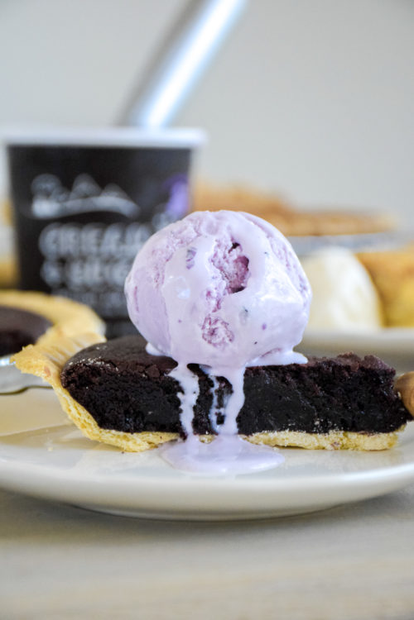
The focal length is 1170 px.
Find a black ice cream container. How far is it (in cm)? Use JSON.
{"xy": [93, 207], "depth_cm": 54.7}
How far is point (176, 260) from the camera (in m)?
0.358
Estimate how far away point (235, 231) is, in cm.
36.4
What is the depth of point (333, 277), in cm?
51.5
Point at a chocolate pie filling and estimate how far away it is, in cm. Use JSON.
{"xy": [267, 393], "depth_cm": 35.8}
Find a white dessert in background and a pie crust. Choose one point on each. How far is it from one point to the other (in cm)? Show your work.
White dessert in background: pixel (341, 292), depth ≈ 51.0 cm
Pie crust: pixel (142, 441), depth ≈ 35.3 cm
Difference in the image plane ≈ 9.2 cm
Depth difference = 51.0 − 35.3 = 15.7 cm
Distance = √(difference in the image plane² + depth difference²) = √(9.2² + 15.7²) = 18.2 cm
